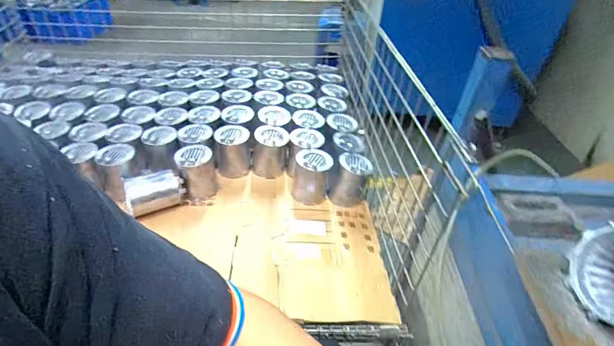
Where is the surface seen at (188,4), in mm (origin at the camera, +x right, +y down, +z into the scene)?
(-414, -590, 1273)

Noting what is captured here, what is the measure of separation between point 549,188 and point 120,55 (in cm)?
133.2

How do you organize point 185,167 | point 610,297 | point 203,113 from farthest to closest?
point 203,113 → point 185,167 → point 610,297

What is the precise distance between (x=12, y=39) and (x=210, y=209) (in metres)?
0.971

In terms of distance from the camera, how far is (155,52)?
1.307 m

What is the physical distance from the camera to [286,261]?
2.577 feet

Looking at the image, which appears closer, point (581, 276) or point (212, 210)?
point (581, 276)

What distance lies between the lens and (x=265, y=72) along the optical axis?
1.225 m

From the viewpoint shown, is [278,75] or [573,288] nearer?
[573,288]

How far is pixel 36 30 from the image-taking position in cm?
124.1

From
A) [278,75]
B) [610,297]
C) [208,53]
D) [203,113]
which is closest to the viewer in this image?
[610,297]

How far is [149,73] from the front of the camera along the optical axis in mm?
1211

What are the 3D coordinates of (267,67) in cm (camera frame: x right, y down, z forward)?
(-13.8, -37.1, 128.6)

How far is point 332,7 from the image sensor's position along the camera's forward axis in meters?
1.285

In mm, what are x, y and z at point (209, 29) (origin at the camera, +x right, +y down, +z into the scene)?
(-348, -513, 1305)

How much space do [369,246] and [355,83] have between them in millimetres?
531

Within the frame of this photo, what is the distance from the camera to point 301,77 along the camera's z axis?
121.0cm

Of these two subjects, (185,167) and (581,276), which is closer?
(581,276)

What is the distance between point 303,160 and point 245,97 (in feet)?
1.106

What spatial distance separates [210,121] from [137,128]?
0.190m

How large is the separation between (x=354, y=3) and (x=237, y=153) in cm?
72.2

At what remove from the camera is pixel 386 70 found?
0.789 metres

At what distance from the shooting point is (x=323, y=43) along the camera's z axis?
1355 millimetres
